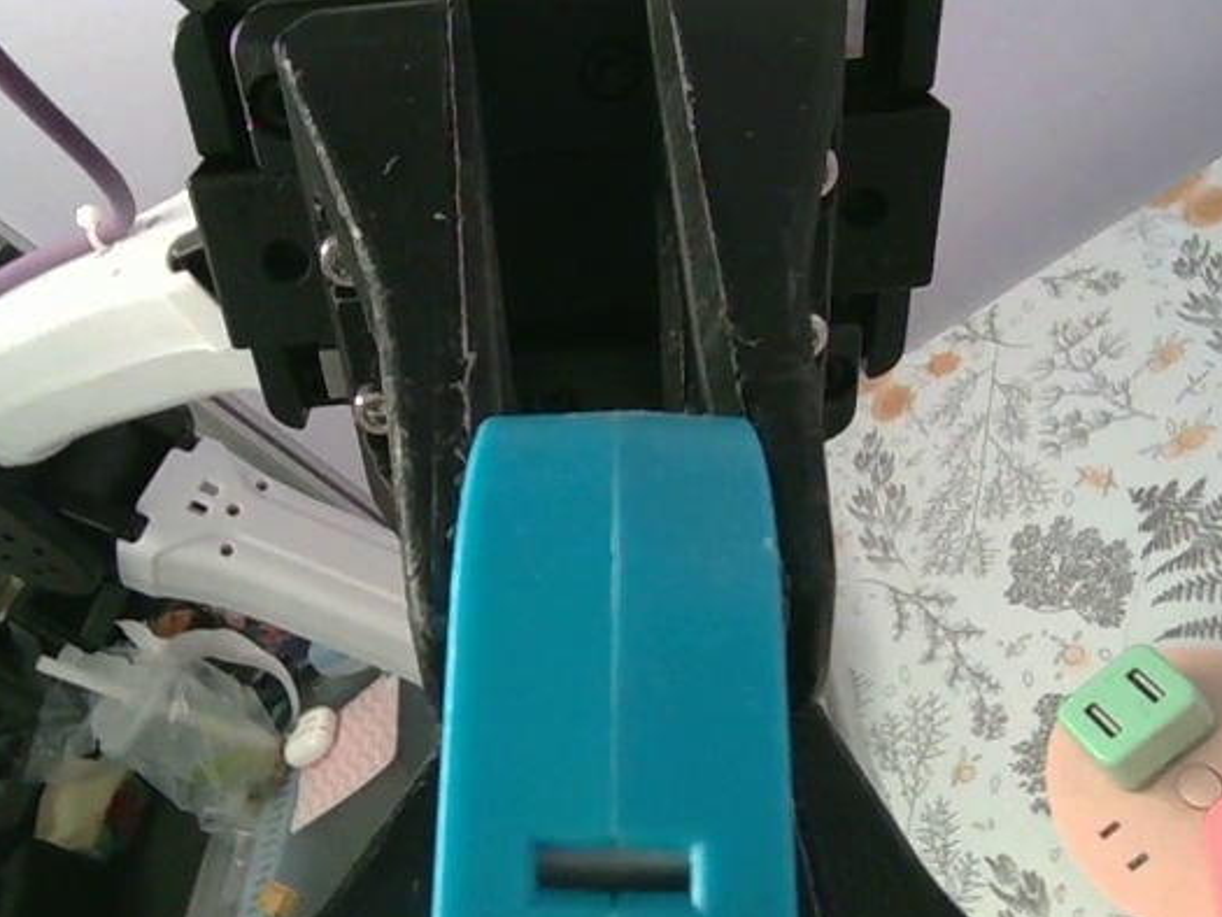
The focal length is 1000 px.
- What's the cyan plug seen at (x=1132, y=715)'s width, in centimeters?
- 4.0 centimeters or so.
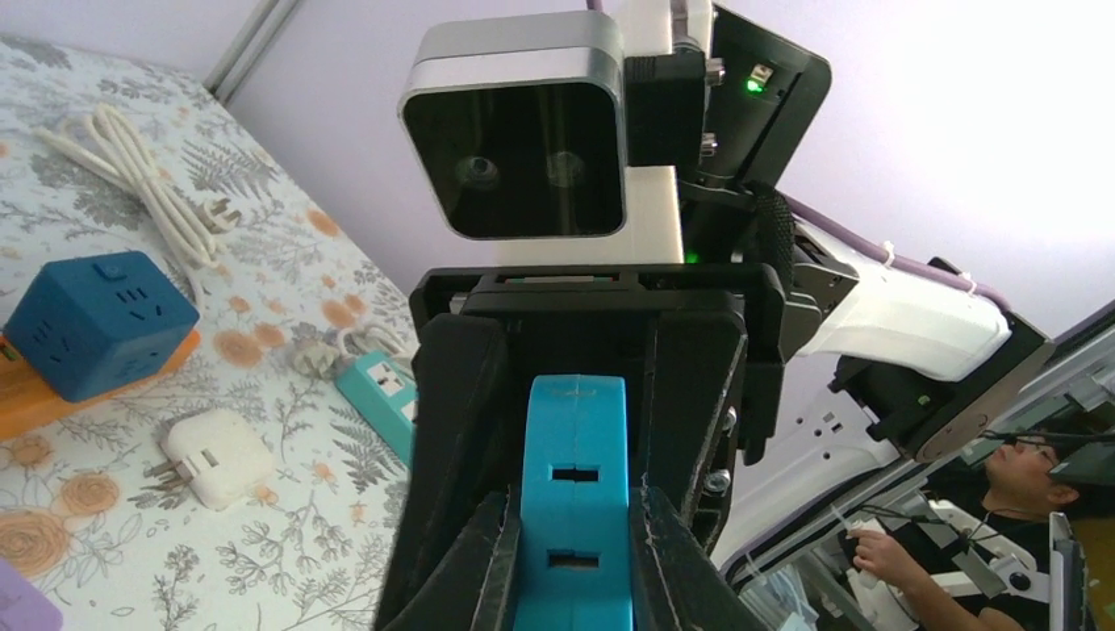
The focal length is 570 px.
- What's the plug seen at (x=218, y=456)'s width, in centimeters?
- 6.9 centimeters or so.
